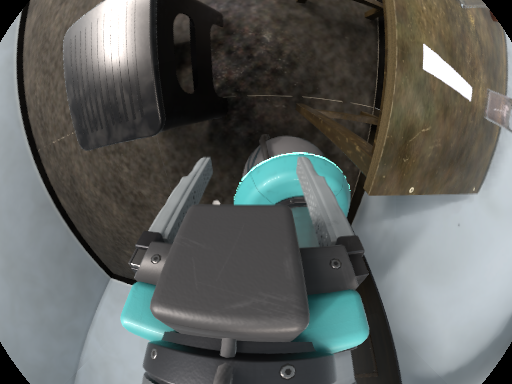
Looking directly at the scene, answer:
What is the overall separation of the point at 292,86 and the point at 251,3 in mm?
403

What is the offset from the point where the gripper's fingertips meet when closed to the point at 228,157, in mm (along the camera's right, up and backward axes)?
(-125, 133, -639)

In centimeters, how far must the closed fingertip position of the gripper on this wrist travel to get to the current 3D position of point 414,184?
21.1

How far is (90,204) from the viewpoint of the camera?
1022 mm

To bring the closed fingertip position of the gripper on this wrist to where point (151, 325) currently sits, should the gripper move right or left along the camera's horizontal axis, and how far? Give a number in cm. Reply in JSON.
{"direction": "left", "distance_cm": 2.9}

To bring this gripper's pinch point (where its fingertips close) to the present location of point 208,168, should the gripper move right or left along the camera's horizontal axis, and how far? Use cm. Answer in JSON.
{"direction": "left", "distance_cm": 4.1}

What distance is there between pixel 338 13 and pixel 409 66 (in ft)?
2.300

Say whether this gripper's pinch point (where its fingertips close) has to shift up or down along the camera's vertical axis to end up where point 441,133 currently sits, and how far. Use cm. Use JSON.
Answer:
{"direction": "up", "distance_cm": 4.7}

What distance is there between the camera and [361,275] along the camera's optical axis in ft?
0.201

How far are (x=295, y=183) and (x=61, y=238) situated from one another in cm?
225.4

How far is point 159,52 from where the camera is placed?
0.231 m

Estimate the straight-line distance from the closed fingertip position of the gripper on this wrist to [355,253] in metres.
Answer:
0.121

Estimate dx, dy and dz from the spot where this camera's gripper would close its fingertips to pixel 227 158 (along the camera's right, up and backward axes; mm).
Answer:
(-130, 129, -642)

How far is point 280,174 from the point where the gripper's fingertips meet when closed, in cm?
25.4

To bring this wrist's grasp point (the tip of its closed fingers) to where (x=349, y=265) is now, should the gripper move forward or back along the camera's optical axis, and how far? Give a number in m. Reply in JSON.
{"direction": "back", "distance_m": 0.112}

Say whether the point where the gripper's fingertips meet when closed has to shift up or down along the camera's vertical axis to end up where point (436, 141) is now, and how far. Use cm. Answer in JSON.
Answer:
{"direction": "up", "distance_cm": 3.6}

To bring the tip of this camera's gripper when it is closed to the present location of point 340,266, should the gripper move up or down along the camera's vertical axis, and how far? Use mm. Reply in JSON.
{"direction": "down", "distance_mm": 53}

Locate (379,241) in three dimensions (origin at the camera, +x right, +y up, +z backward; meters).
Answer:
(0.549, -0.220, -0.642)

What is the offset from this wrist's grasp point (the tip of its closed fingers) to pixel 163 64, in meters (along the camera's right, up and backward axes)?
(-0.179, 0.223, -0.087)

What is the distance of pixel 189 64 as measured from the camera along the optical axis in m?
0.563
